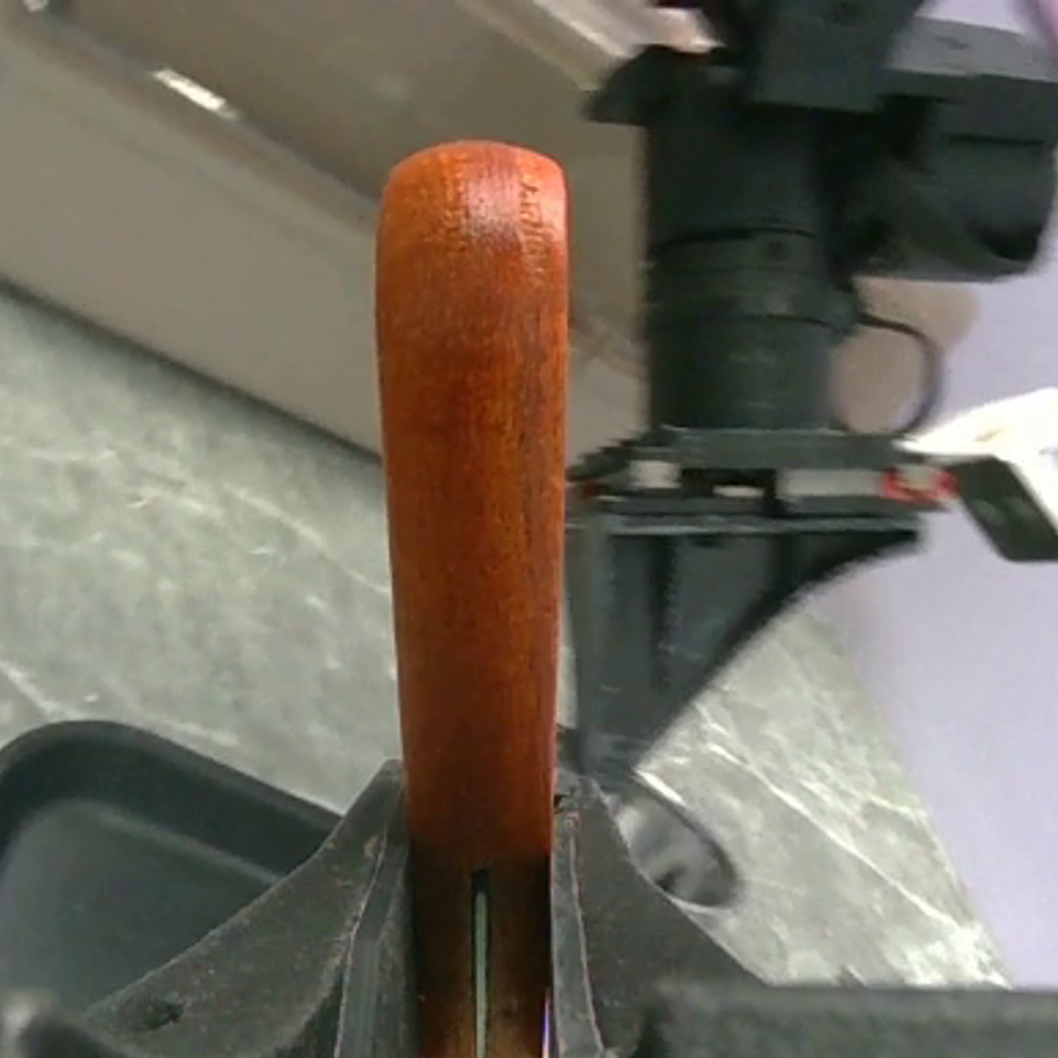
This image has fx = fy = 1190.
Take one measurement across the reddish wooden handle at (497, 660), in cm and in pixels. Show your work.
Physical span ≈ 1.4 cm
Endpoints: (398, 660), (557, 660)
Apparent span = 557 - 398 = 159 px
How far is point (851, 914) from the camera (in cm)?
56.0
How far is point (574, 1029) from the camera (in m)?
0.073
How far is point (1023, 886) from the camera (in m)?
0.613
